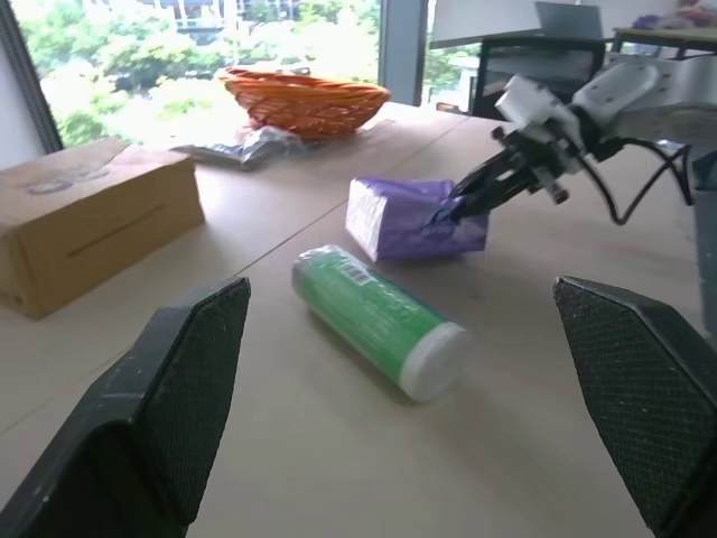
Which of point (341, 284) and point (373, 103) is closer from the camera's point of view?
point (341, 284)

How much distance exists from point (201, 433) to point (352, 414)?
198mm

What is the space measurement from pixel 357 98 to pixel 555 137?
1.207 feet

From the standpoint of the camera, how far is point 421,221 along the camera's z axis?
1.227 ft

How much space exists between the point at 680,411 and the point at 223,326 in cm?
7.5

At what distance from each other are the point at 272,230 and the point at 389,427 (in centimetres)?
26.7

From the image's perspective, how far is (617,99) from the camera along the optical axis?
13.18 inches

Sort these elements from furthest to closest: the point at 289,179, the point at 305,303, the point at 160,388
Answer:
1. the point at 289,179
2. the point at 305,303
3. the point at 160,388

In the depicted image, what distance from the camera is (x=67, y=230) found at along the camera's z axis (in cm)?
34.6

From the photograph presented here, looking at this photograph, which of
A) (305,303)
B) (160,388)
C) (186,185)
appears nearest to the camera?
(160,388)

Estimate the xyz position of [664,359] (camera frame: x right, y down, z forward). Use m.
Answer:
(0.046, 0.013, 0.066)

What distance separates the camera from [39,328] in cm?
32.6

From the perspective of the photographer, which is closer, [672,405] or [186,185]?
[672,405]

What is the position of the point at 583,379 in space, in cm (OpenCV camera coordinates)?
(4.6, 2.2, 9.0)

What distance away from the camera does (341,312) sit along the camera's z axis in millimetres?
288

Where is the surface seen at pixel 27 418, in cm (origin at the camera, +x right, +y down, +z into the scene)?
(-19.6, 8.8, 25.8)

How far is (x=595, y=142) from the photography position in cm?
35.4

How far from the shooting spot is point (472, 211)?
37.2cm

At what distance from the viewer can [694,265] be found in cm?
39.5

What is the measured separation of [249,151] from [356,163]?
15.1cm

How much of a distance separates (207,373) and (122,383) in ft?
0.053

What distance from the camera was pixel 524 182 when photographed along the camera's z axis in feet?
1.172

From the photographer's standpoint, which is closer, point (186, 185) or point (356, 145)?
point (186, 185)
